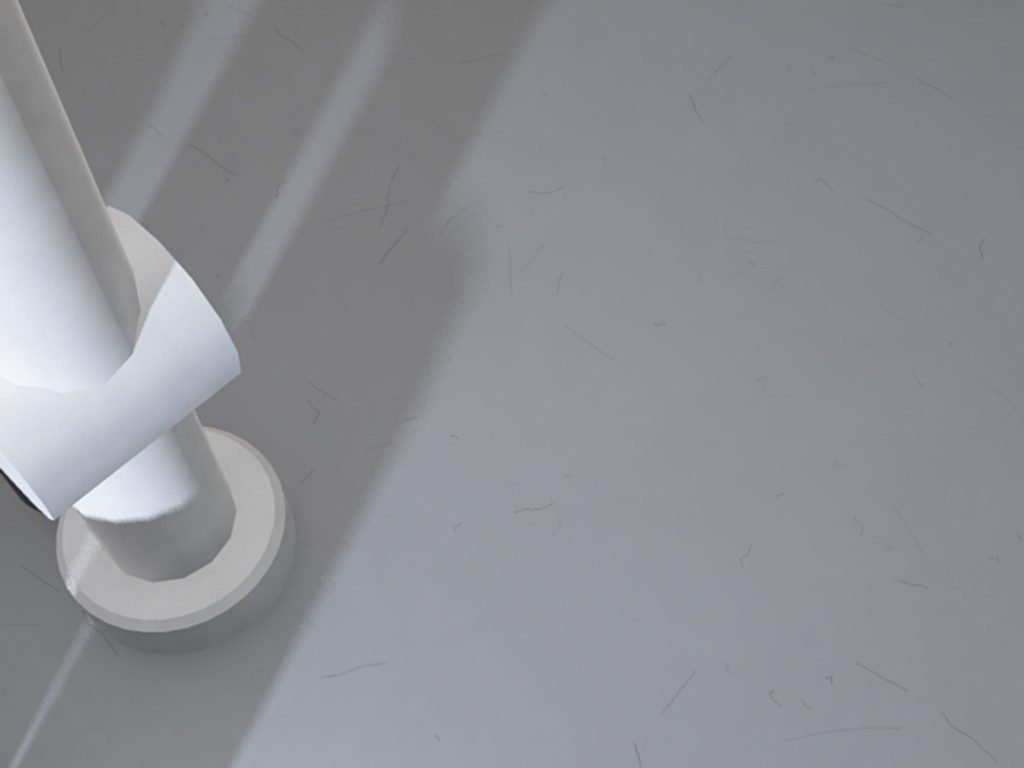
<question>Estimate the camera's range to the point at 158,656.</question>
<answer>About 57.4 cm</answer>
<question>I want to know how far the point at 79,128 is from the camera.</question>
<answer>About 74.9 cm</answer>
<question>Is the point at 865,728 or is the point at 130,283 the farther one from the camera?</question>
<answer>The point at 865,728</answer>
